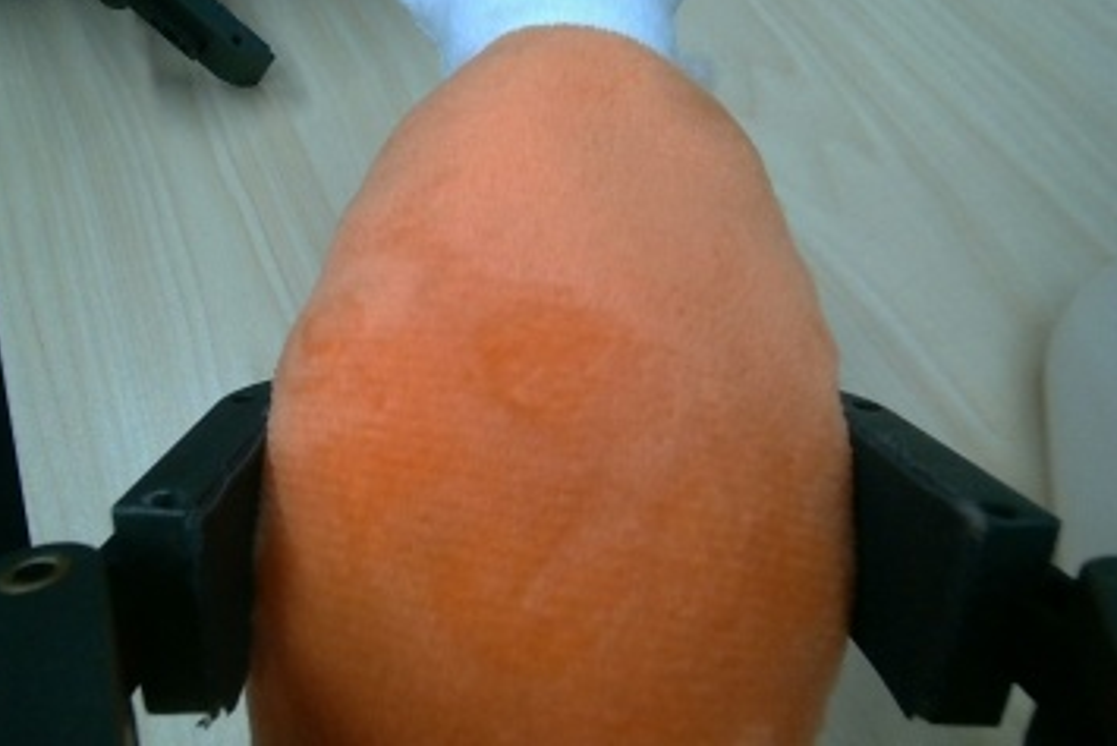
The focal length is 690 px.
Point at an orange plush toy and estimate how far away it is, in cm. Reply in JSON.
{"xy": [555, 533], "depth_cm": 6.0}
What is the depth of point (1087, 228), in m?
0.188
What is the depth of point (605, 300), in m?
0.062
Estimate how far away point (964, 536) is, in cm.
6.2
